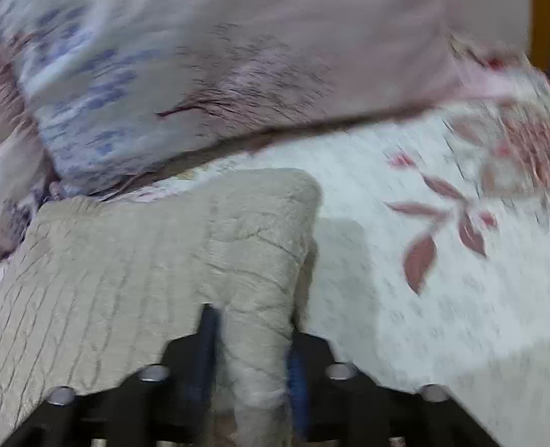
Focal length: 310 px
depth from camera for the bedspread at 479,310
approximately 14.3 centimetres

depth from camera for point 338,62
approximately 20.7 centimetres

depth from camera for point 95,144
approximately 24.1 centimetres

depth from camera for point 63,398
approximately 5.8 centimetres

depth from camera for point 474,295
approximately 14.8 centimetres

depth from camera for point 189,215
approximately 18.1 centimetres

Find the depth of point 86,170.
approximately 25.6 centimetres

